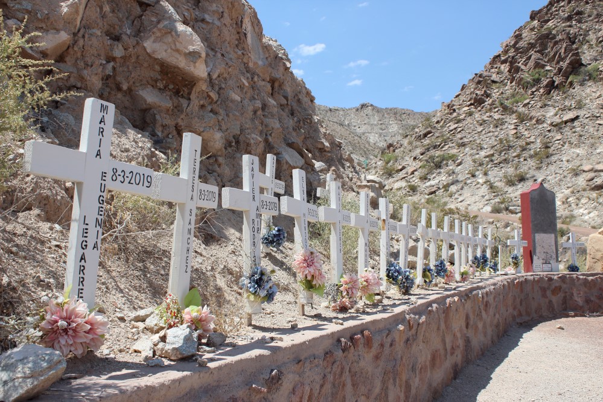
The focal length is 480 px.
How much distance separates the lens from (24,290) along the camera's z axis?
3113 mm

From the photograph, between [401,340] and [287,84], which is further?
[287,84]

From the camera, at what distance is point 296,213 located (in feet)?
15.2

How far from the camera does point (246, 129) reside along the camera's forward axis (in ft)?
31.4

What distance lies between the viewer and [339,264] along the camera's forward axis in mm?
5219

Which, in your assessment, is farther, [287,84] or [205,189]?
[287,84]

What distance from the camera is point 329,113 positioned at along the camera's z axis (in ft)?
181

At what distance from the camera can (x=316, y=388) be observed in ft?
9.50

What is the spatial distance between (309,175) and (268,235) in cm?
443

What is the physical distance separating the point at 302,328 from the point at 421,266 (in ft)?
14.5

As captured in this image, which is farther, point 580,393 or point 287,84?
point 287,84

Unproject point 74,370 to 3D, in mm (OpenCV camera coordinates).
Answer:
(-995, 745, 2105)

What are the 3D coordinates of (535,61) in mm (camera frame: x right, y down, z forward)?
(16696, -9944, 34312)

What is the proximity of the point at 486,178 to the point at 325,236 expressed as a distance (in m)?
21.4

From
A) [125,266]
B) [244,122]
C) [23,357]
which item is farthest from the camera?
[244,122]

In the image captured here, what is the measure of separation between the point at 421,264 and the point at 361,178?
7068mm

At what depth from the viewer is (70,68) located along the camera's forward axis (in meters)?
6.88

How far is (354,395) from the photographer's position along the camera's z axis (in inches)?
130

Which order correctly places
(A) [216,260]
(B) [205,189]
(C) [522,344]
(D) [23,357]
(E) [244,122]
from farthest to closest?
(E) [244,122], (C) [522,344], (A) [216,260], (B) [205,189], (D) [23,357]

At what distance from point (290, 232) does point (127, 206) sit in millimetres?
4155

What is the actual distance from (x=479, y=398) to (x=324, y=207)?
257 centimetres

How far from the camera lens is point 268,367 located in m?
2.52

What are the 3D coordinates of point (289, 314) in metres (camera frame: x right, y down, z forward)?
(-0.11, 1.06, 4.47)
